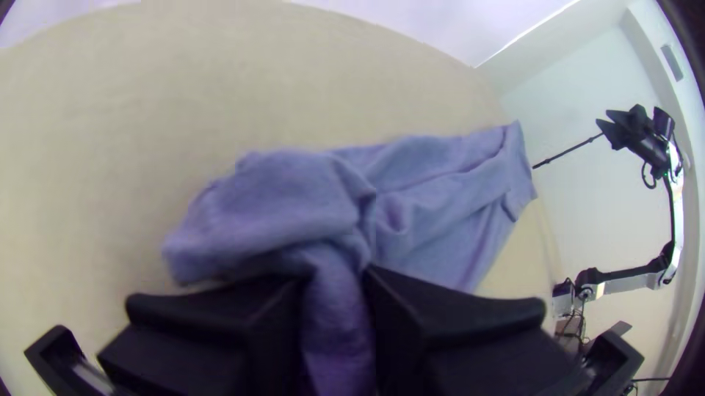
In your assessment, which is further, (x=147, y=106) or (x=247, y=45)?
(x=247, y=45)

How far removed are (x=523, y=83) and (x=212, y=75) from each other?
2.026 m

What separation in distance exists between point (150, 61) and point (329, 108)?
142mm

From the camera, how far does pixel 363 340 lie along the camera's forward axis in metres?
0.085

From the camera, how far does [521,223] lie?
37.0 cm

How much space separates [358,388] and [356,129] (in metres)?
0.177

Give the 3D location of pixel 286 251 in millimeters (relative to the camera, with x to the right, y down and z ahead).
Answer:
(-17, 17, 87)

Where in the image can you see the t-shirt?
[440, 213]

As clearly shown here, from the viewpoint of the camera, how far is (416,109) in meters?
0.267

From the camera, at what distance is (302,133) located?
16.6cm

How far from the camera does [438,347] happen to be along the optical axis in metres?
0.039

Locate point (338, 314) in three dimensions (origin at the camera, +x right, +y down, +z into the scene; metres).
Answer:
(0.001, 0.040, 0.085)

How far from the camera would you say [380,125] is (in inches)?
8.53

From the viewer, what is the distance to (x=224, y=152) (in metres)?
0.132

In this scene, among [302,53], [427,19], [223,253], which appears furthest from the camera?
[427,19]

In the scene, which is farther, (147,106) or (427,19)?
(427,19)

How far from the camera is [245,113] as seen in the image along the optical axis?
0.148 metres

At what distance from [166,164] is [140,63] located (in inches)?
3.37
